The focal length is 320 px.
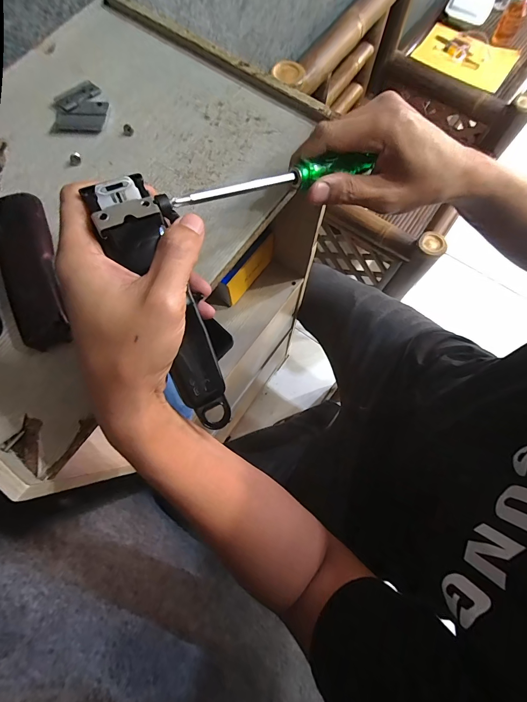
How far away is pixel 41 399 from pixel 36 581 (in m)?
0.185

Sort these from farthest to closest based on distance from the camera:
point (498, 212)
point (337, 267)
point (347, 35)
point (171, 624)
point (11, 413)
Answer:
point (337, 267)
point (347, 35)
point (171, 624)
point (498, 212)
point (11, 413)

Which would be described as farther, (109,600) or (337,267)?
(337,267)

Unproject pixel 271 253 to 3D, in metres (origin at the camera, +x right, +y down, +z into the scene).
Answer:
(0.013, -0.158, 0.523)

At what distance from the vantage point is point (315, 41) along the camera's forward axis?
734 millimetres

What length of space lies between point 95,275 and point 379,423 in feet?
1.426

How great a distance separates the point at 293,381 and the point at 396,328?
0.612 metres

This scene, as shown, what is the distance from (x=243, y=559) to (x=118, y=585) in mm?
196

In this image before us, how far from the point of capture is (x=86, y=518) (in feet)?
1.389

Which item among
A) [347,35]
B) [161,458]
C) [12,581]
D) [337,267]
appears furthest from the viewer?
[337,267]

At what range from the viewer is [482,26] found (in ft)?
3.526

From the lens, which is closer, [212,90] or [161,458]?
[161,458]

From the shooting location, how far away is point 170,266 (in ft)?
0.604

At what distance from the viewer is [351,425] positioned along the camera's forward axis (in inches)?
20.82

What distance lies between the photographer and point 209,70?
0.315 meters

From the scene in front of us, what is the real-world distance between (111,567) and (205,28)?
770 mm

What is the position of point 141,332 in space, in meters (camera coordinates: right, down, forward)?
(-0.068, -0.010, 0.181)

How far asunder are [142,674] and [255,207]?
0.413 m

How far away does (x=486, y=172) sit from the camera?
0.265 m

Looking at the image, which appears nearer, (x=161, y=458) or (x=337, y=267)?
(x=161, y=458)

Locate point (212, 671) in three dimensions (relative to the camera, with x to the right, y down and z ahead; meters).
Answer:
(-0.052, 0.328, 0.331)

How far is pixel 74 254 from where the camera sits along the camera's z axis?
18.0 cm

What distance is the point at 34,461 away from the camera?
0.751ft
